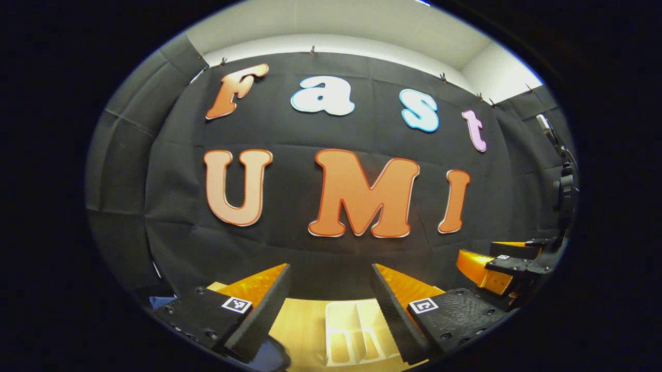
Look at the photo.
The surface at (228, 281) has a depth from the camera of 55.8 cm.
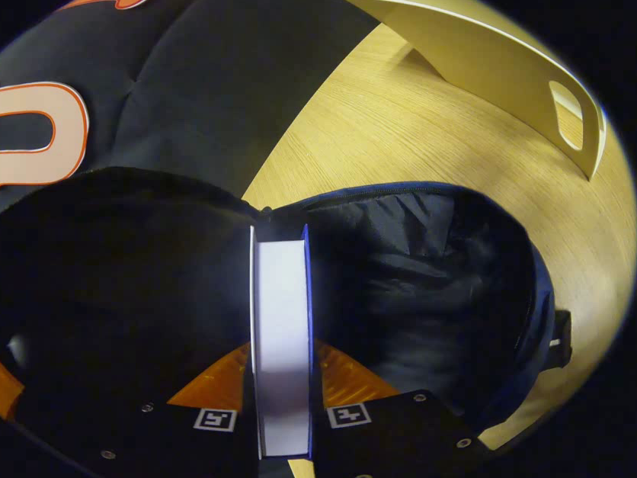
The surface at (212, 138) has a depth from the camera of 38.9 cm.
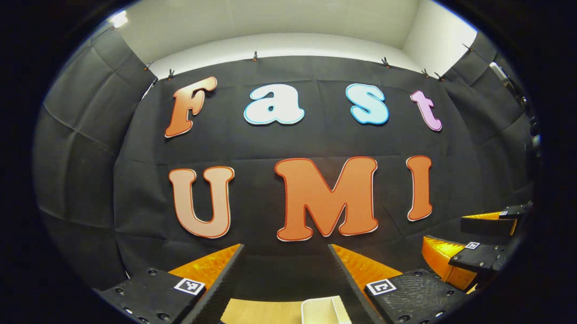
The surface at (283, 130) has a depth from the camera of 62.9 cm.
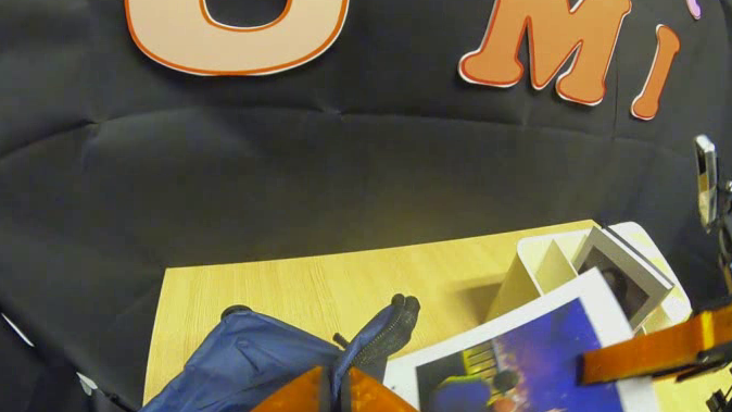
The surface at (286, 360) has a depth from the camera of 37.0 cm.
